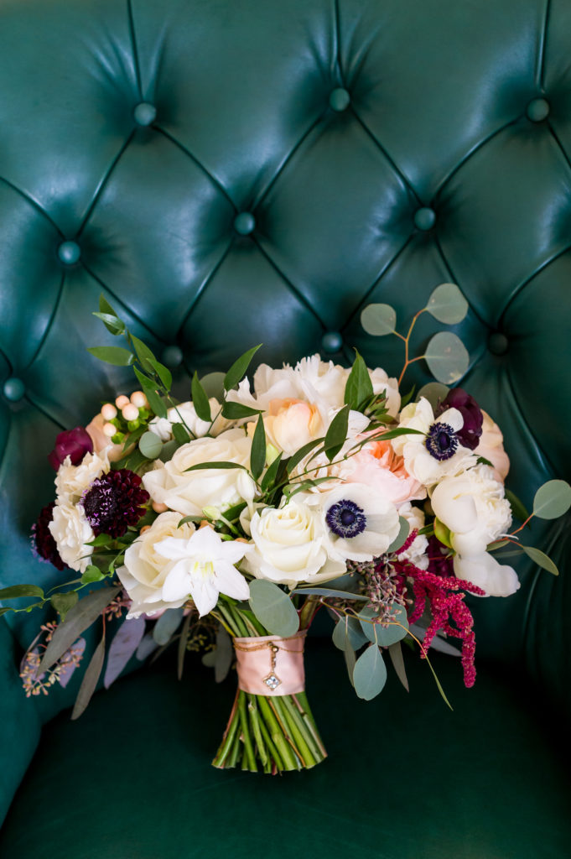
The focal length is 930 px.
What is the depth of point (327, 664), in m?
0.847
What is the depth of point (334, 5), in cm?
80.8
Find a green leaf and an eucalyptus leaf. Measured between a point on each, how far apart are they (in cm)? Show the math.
Green leaf: pixel (90, 679), depth: about 70.6 cm
Eucalyptus leaf: pixel (76, 623), depth: about 68.2 cm
Difference across the image: about 4.7 cm
Depth difference = 70.6 - 68.2 = 2.4 cm
Total distance = sqrt(difference across the image^2 + depth difference^2) = sqrt(4.7^2 + 2.4^2) = 5.3 cm
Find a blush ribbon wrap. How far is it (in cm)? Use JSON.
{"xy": [271, 664], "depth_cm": 70.4}
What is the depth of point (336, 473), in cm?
63.1
